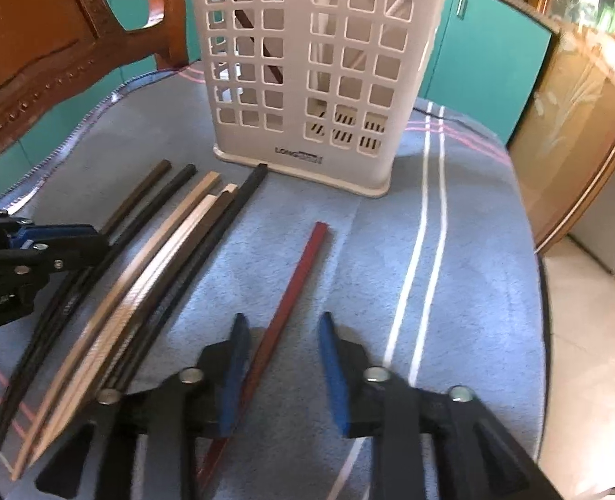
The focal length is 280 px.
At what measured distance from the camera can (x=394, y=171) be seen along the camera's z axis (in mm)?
206

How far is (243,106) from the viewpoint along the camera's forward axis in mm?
166

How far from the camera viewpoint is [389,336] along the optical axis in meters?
0.126

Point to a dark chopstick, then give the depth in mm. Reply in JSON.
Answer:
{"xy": [245, 20], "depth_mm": 120}

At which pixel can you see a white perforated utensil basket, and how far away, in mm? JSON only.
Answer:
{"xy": [303, 65], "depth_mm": 133}

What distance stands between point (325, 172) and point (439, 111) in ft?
0.547

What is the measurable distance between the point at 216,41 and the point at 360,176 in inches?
5.05

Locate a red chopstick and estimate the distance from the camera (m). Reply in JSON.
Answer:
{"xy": [289, 305], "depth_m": 0.133}

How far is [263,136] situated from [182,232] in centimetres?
8.5

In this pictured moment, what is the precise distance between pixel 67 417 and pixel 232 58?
8.36 inches

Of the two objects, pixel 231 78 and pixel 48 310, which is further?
pixel 231 78

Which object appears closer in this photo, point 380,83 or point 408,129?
point 380,83

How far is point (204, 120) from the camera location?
22.9 cm

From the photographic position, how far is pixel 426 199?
18.4cm

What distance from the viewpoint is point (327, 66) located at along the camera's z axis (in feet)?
0.426

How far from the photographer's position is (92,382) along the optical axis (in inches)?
3.72

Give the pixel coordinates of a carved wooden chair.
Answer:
(35, 42)

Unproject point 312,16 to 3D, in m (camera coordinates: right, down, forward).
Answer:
(0.005, -0.117, 0.108)

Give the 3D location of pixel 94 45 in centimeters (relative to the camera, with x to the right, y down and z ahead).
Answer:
(-19.5, -19.5, 15.7)

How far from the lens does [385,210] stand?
0.178 m

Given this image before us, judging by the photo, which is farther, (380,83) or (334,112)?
(334,112)
